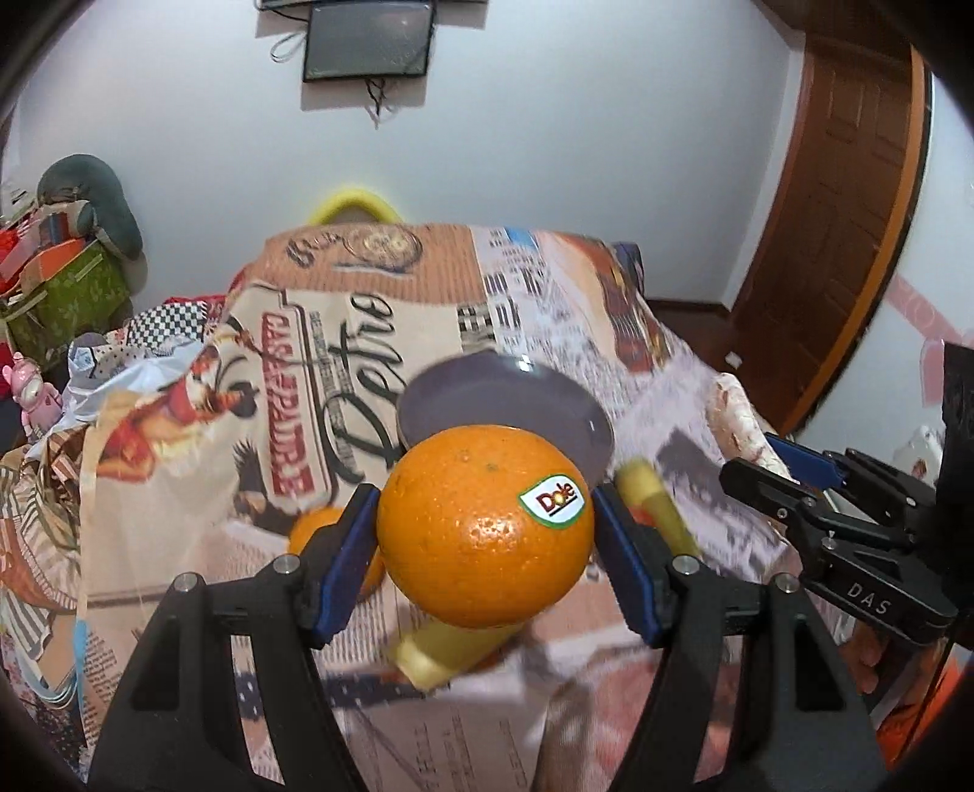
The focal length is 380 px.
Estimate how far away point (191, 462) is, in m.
0.230
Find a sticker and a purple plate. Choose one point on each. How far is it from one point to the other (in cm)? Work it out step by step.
Sticker: pixel (556, 501), depth ≈ 9.4 cm
Purple plate: pixel (485, 386), depth ≈ 37.3 cm
Offset across the image ≈ 4.0 cm
Depth offset = 37.3 - 9.4 = 27.9 cm
Distance = √(offset across the image² + depth offset²) = √(4.0² + 27.9²) = 28.2 cm
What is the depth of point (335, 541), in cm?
8.2
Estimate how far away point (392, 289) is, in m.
0.487
